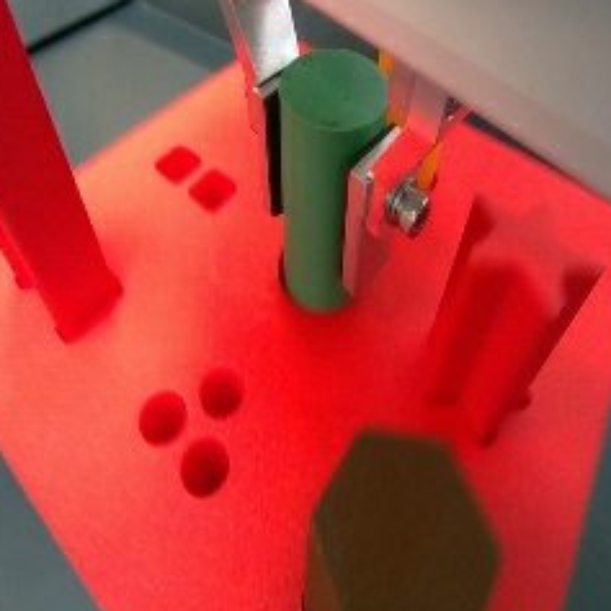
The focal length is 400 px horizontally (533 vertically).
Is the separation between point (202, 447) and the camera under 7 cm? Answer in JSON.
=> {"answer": false}
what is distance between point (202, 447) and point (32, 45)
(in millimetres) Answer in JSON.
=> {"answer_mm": 365}
